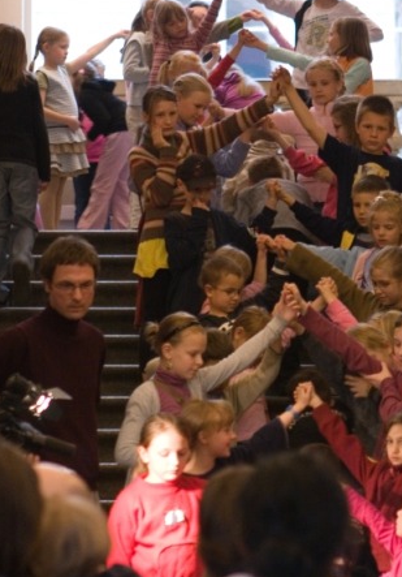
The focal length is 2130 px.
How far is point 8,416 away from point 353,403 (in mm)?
3014

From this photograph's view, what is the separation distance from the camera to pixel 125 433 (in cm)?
814

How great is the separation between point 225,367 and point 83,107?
6768 mm

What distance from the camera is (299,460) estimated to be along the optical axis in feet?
13.4

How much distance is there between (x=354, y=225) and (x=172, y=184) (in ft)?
3.16

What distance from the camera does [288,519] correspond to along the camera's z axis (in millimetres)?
4002

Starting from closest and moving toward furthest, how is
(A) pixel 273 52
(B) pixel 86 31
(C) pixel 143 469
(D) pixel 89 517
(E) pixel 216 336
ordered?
(D) pixel 89 517 < (C) pixel 143 469 < (E) pixel 216 336 < (A) pixel 273 52 < (B) pixel 86 31

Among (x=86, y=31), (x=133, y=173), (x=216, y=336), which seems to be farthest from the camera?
(x=86, y=31)

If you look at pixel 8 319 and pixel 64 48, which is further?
pixel 64 48

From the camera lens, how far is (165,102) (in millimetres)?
10409

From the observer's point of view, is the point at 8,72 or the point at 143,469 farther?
the point at 8,72

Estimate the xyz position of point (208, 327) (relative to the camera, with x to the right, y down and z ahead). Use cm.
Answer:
(3, 17, 926)

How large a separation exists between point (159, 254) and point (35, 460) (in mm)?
3916

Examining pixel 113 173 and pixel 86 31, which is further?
pixel 86 31

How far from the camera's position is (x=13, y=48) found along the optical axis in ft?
36.2

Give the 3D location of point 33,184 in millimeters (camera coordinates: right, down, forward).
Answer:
(-879, -545, 11167)

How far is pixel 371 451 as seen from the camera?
8852 millimetres

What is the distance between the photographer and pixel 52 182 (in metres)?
13.8

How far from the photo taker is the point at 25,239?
36.6 feet

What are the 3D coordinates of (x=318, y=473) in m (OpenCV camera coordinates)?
(0.22, 0.35, 4.06)

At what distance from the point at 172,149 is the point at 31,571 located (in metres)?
6.26

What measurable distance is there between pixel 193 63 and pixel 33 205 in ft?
4.34

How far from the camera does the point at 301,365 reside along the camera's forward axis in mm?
10487
